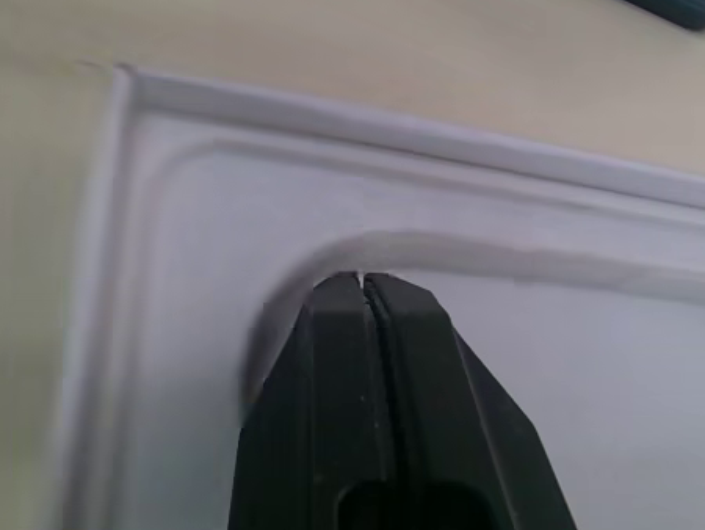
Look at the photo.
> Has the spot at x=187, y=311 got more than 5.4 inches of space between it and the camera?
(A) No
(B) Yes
A
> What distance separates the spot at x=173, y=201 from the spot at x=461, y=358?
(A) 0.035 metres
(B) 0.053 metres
B
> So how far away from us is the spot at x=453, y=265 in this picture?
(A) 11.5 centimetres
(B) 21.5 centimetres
A
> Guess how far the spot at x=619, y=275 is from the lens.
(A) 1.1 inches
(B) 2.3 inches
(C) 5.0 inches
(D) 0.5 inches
C
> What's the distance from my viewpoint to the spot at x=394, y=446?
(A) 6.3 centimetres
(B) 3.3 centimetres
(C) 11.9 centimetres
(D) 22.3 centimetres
A
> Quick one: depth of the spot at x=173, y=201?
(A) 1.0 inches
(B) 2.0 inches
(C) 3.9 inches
C
